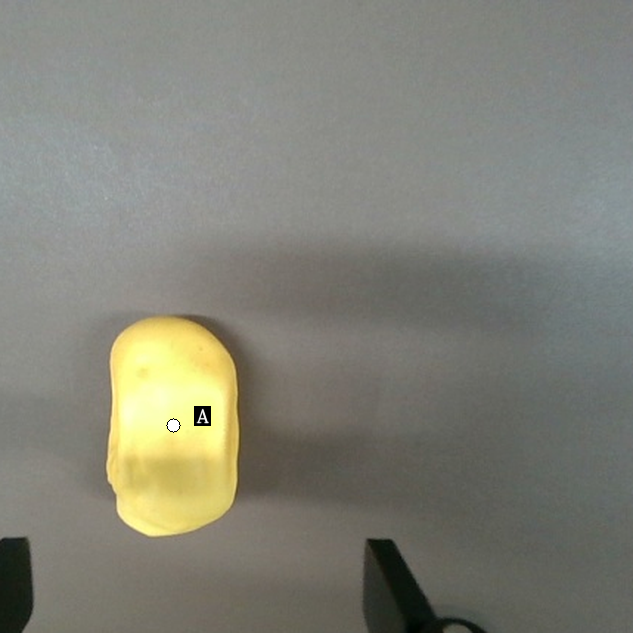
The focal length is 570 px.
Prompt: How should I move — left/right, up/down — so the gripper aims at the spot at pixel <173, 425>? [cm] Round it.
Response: left 1cm, then up 3cm

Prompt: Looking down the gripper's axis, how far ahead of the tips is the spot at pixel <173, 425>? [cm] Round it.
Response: approximately 5cm

